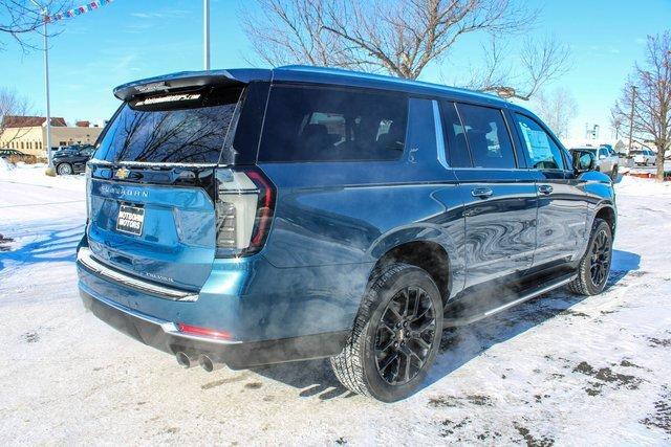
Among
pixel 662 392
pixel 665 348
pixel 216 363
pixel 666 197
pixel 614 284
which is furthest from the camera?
pixel 666 197

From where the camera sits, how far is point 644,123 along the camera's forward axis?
26.4 m

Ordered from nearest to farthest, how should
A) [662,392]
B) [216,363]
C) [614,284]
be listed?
[216,363]
[662,392]
[614,284]

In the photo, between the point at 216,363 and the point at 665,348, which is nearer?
the point at 216,363

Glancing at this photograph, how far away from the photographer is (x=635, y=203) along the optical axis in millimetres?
15578

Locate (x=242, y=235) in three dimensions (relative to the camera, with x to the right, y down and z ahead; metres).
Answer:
(-0.42, 0.05, 2.36)

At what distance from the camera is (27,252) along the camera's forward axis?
22.5ft

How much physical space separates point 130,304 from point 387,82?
1945 millimetres

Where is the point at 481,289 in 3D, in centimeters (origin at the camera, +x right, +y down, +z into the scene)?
(106, 48, 376)

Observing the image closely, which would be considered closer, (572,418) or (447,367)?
(572,418)

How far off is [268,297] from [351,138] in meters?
1.01

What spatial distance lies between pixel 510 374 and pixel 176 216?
2366mm

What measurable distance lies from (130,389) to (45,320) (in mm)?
1694

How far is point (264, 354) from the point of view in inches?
98.1

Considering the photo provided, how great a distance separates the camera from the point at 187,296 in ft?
8.13

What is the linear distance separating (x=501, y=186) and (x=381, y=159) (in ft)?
4.21

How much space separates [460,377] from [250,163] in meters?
2.01

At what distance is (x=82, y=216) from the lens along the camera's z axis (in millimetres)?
10383

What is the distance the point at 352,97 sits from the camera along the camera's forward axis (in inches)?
116

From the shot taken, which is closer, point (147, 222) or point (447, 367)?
point (147, 222)

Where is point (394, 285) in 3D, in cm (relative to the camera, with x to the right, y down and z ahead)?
(33, 35, 293)

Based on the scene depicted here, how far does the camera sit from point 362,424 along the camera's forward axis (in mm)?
2795

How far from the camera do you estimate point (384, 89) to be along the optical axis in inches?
123
